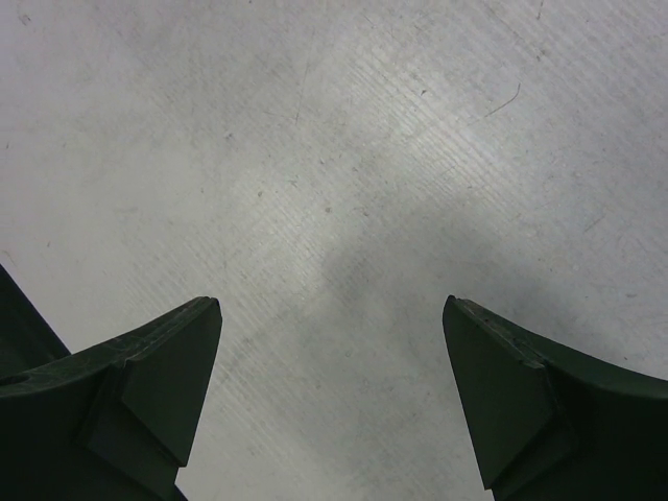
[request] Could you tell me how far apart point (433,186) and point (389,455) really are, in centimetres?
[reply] 14.3
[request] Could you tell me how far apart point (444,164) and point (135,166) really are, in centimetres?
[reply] 18.0
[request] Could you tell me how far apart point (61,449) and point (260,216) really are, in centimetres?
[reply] 17.1
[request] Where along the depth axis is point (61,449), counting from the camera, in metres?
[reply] 0.063
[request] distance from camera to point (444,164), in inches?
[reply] 7.8
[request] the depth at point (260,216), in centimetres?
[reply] 22.7
